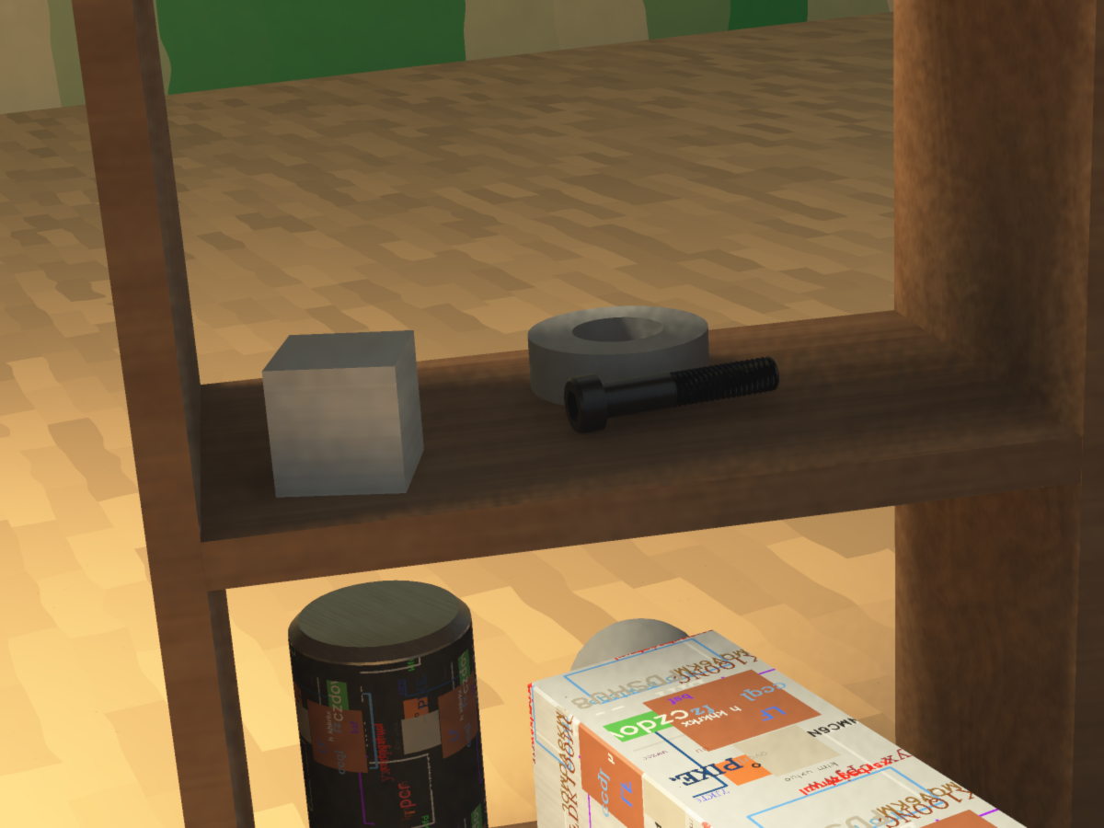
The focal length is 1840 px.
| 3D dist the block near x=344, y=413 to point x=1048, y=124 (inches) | 9.1 |
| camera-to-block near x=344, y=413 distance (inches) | 21.4 |
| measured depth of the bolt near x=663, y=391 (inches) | 23.4 |
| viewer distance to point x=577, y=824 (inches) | 19.6 |
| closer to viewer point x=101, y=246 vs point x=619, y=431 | point x=619, y=431 |
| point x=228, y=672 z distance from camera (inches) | 24.7 |
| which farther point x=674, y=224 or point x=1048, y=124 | point x=674, y=224 |
